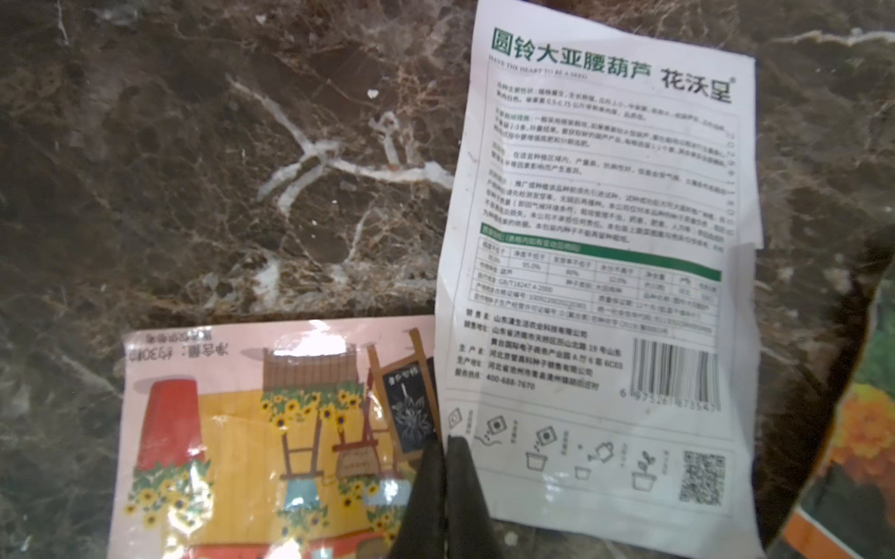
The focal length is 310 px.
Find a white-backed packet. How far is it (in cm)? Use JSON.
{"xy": [600, 242], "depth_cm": 11.2}
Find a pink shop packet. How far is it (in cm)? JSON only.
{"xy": [271, 435], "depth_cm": 10.0}
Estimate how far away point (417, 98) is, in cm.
12.1
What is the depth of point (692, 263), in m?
0.111
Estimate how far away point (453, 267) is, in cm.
11.0
